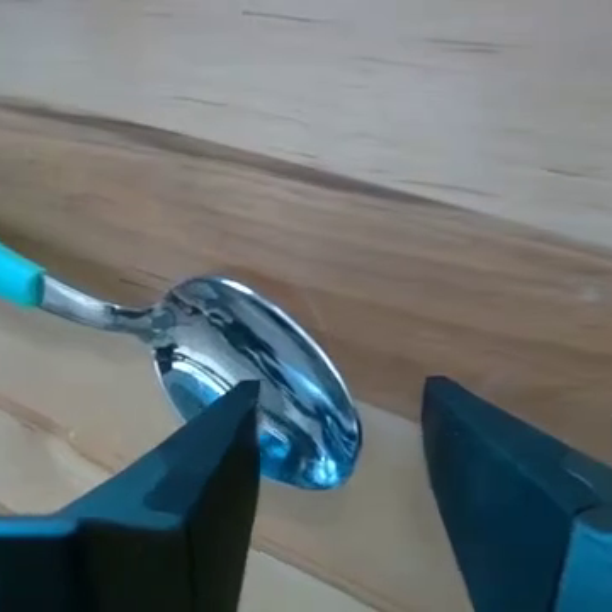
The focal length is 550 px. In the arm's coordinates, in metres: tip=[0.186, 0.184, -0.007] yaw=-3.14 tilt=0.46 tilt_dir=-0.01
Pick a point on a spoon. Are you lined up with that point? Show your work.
Spoon: pixel (225, 340)
Going straight down, the gripper lands at: (356, 395)
Offset right in the picture: about -0.028 m
Offset up in the picture: about 0.008 m
Picture right, in the arm's axes = (cos(yaw), sin(yaw)) = (cos(-3.14), sin(-3.14)) = (-1.000, -0.002)
Picture up, in the arm's axes = (-sin(yaw), cos(yaw)) = (0.002, -1.000)
Move = offset right * picture right + offset up * picture up = -0.028 * (-1.000, -0.002) + 0.008 * (0.002, -1.000) = (0.028, -0.008) m
Goal = tip + move = (0.186, 0.184) + (0.028, -0.008) = (0.214, 0.176) m
Length of the move = sqrt(0.028^2 + (-0.008)^2) = 0.029 m
Lined up (within 0.02 m)? 0.029 >= 0.02, so no
